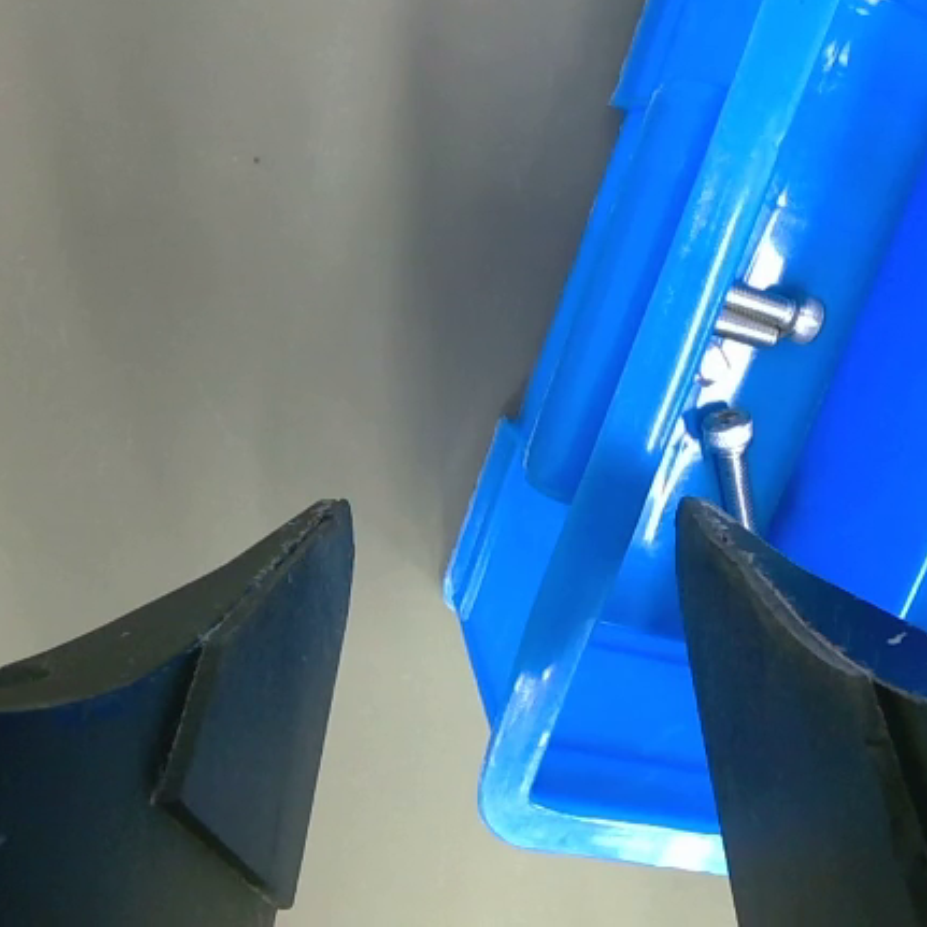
> What side-to-side motion aligns the claw with the bright blue rectangular plastic tray located at column 904, row 104? Answer in a sentence.
The lateral move that lines the hand up with the bright blue rectangular plastic tray located at column 904, row 104 is 9.9cm to the right.
> Compute the distance along the gripper's forward axis from the finger tips to the bright blue rectangular plastic tray located at column 904, row 104. Answer in a sentence.
Counting only the direction the gripper points, the bright blue rectangular plastic tray located at column 904, row 104 is ahead of the jaw tips by 11.5cm.
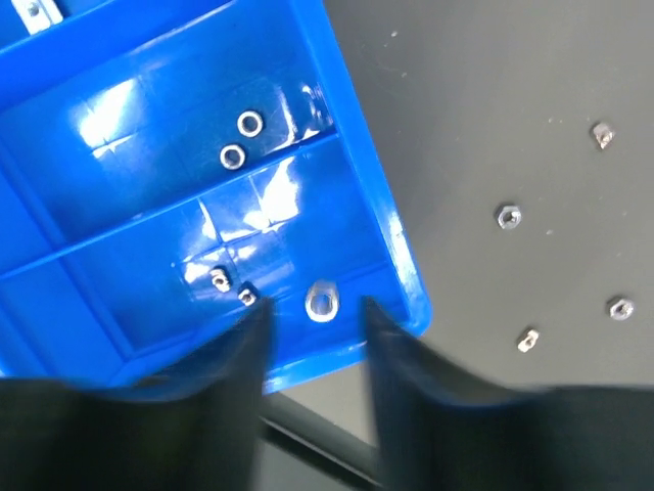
> What side-to-side motion aligns the claw with the blue tray located at column 124, row 99? Answer in a sentence.
The lateral move that lines the hand up with the blue tray located at column 124, row 99 is 10.7cm to the left.
> Compute the distance along the gripper's forward axis from the finger tips to the blue tray located at column 124, row 99. Answer in a sentence.
Counting only the direction the gripper points, the blue tray located at column 124, row 99 is ahead of the jaw tips by 12.3cm.
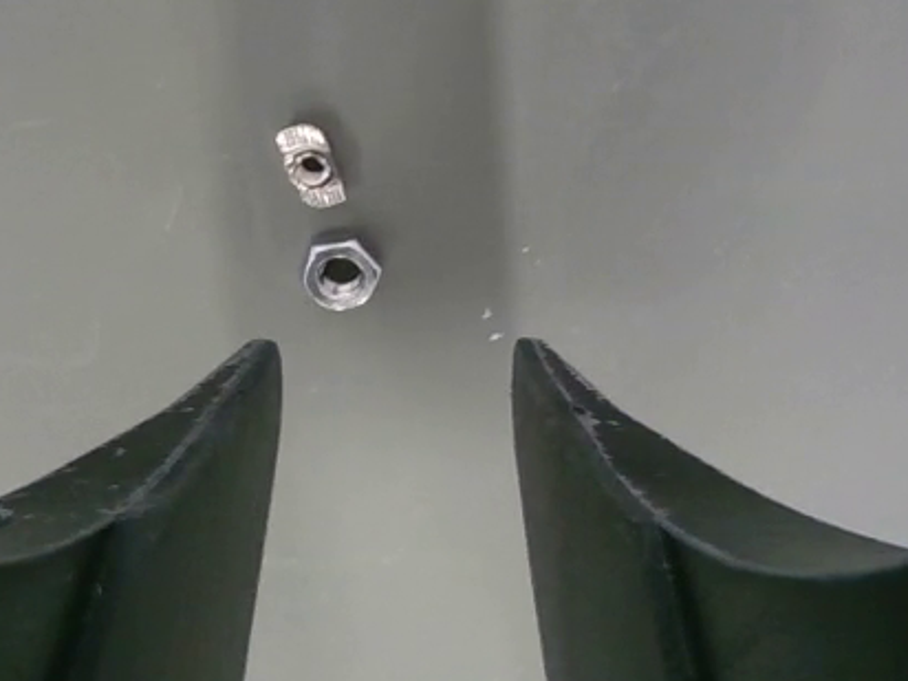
> What side-to-side motion aligns the claw with the nut located at column 340, row 267? Answer in a sentence.
The lateral move that lines the hand up with the nut located at column 340, row 267 is 1.0cm to the left.
> Compute the distance along the gripper's forward axis from the finger tips to the nut located at column 340, row 267. Answer in a sentence.
Counting only the direction the gripper points, the nut located at column 340, row 267 is ahead of the jaw tips by 1.9cm.
